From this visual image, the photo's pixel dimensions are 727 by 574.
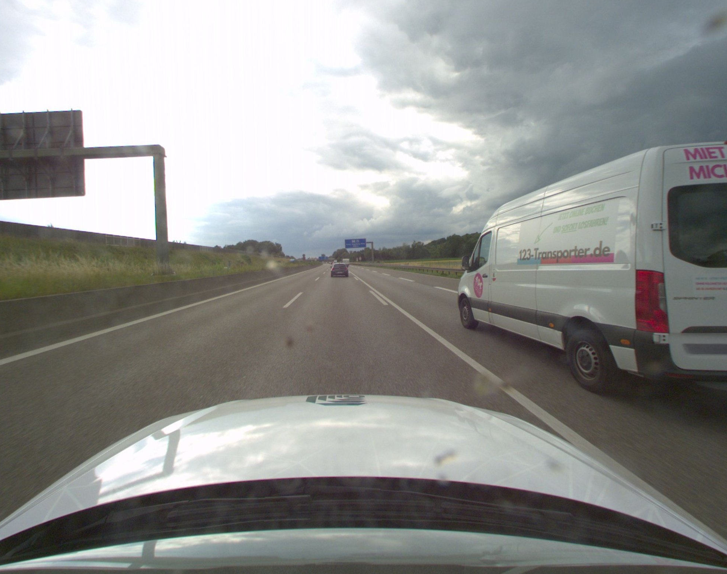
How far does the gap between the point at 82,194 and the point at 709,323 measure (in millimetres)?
21719

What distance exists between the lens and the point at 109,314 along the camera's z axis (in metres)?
9.09

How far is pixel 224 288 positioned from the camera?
61.5 feet

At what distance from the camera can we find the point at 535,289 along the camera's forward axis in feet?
17.9

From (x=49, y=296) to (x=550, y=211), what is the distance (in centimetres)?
973

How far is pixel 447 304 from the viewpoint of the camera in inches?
494

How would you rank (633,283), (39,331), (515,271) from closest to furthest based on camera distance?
(633,283) → (515,271) → (39,331)

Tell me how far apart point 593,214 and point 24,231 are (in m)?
57.3

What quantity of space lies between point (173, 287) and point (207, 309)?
2630mm

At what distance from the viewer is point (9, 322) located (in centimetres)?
626

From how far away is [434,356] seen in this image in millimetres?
5917

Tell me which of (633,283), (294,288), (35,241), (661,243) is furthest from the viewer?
(35,241)

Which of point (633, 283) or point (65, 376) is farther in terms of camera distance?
point (65, 376)

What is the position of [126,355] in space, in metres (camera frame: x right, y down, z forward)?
(-4.04, 1.14, 5.81)

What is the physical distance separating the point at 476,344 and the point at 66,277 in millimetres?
10267

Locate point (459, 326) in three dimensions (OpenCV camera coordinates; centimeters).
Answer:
(211, 85, 848)

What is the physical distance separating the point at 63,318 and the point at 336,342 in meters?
6.31

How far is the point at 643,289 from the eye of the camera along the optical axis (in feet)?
11.9

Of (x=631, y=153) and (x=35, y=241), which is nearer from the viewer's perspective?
(x=631, y=153)

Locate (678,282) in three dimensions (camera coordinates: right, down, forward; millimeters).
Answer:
(2619, -54, 3302)

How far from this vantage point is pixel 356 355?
235 inches

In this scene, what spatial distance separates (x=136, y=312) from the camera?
10384 mm
